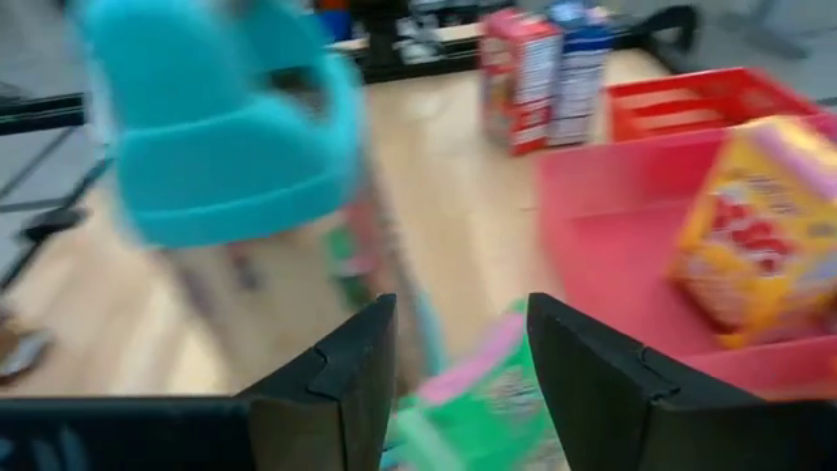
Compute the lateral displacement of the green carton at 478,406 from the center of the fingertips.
0.4 in to the right

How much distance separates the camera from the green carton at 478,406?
5.6 in

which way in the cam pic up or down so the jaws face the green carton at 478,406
down

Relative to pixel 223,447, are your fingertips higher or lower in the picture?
higher

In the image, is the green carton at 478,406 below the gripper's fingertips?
yes

